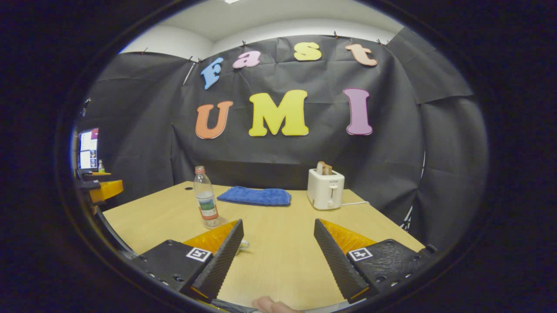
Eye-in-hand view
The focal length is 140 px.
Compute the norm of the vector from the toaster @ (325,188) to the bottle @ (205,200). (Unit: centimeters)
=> 43.8 cm
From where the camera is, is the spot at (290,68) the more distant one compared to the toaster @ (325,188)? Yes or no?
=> yes
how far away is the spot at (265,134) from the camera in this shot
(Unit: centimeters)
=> 82.0 cm
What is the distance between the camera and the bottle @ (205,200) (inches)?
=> 14.9 in
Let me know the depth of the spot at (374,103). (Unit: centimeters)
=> 56.8 cm
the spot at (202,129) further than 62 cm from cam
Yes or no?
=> yes
